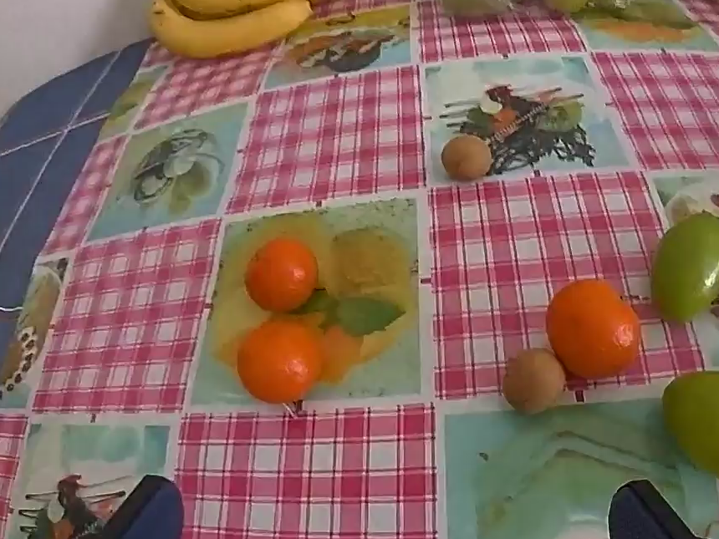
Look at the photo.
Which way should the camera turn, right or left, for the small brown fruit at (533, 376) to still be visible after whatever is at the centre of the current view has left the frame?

right

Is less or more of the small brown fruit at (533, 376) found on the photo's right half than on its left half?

more

